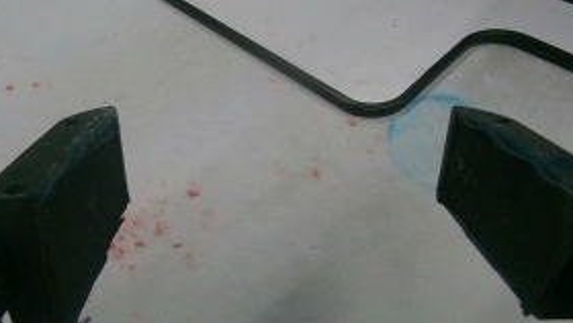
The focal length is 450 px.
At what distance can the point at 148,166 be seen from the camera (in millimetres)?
169

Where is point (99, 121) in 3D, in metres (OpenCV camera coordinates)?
(-0.042, -0.009, 0.098)

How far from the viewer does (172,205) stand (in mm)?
159

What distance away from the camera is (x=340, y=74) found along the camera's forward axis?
193 mm

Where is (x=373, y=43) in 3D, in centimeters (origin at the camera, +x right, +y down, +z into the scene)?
(3.9, -5.3, 20.4)

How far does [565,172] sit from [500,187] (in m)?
0.013

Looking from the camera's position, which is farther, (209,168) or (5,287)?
(209,168)

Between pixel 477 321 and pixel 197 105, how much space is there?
0.427ft

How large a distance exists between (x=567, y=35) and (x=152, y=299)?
0.671ft

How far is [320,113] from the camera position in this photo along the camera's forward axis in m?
0.184

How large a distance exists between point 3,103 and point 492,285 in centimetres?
20.8

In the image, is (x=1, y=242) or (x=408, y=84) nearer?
(x=1, y=242)

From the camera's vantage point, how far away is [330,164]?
16.8 cm

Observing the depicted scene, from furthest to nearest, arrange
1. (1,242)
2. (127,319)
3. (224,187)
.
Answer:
1. (224,187)
2. (127,319)
3. (1,242)

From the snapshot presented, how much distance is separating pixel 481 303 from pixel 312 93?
102 mm

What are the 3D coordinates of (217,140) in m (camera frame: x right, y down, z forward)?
(-0.028, -0.009, 0.176)

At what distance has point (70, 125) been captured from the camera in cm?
9.5

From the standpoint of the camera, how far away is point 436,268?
0.469ft

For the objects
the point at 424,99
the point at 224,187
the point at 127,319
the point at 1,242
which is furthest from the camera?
the point at 424,99

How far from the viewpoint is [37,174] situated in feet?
0.248

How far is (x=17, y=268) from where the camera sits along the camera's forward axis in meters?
0.073

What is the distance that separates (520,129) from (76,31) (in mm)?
211

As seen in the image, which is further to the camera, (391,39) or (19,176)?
(391,39)
